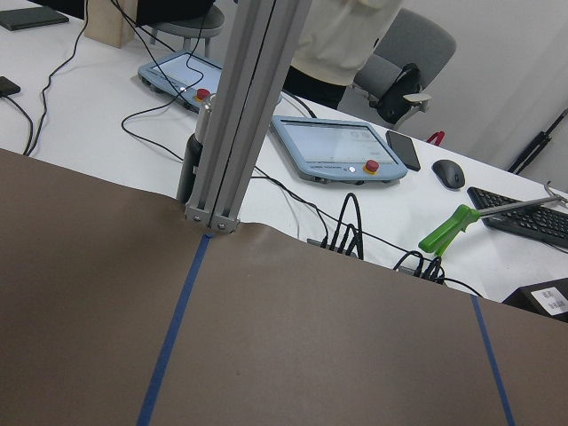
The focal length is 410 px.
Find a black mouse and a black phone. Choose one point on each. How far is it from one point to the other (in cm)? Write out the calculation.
Black mouse: pixel (448, 170), depth ≈ 94.7 cm
Black phone: pixel (401, 144), depth ≈ 99.0 cm
Offset in the image plane ≈ 11.8 cm
Depth offset = 99.0 - 94.7 = 4.3 cm
Straight-line distance = √(offset in the image plane² + depth offset²) = √(11.8² + 4.3²) = 12.6 cm
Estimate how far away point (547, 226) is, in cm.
91.5
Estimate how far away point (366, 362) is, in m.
0.454
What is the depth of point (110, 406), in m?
0.347
